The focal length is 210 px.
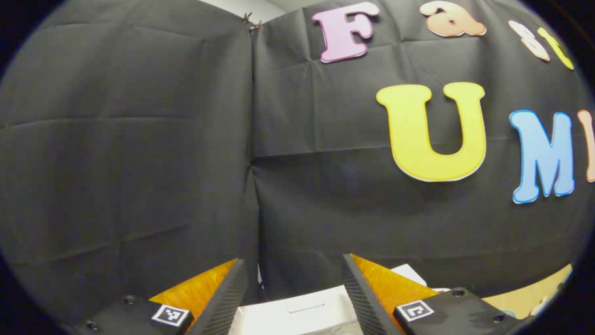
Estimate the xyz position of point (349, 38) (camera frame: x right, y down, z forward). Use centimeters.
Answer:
(21.6, -59.5, 67.6)

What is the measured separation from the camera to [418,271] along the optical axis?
0.521m

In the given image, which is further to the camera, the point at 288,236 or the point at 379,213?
the point at 288,236

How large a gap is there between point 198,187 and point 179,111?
12.24 inches

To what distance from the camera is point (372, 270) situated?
0.122 meters

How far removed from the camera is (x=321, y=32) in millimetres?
740

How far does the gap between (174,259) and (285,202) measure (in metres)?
0.481

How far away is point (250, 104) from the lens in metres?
0.893

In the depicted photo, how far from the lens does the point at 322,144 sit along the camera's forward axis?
722 mm

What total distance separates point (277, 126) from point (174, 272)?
74.7 centimetres

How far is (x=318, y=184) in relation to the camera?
0.725 metres

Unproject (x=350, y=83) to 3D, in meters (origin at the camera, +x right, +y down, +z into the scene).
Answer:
(0.192, -0.338, 0.675)

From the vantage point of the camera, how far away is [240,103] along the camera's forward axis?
84.6 centimetres

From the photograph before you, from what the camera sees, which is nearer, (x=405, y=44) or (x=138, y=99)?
(x=138, y=99)

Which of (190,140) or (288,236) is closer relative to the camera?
(190,140)

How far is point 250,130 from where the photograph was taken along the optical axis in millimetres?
882

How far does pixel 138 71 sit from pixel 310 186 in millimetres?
776
